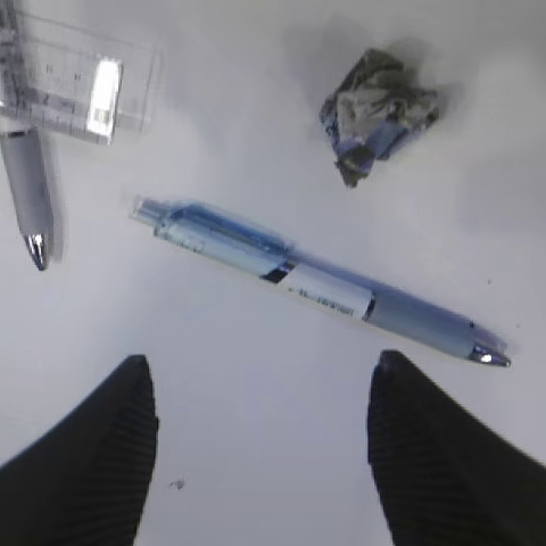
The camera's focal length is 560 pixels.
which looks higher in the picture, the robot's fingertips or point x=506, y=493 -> the robot's fingertips
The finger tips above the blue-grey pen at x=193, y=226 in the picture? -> no
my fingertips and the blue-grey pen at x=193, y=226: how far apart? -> 93mm
